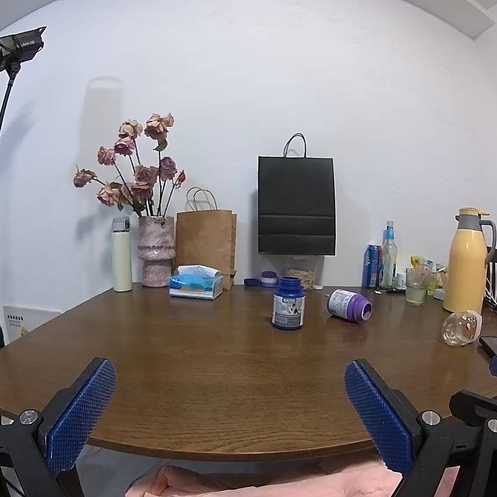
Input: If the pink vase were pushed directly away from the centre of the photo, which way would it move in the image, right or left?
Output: left
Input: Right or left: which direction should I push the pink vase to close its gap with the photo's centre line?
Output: right
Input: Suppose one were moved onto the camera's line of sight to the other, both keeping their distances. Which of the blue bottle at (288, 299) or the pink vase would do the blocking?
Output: the blue bottle
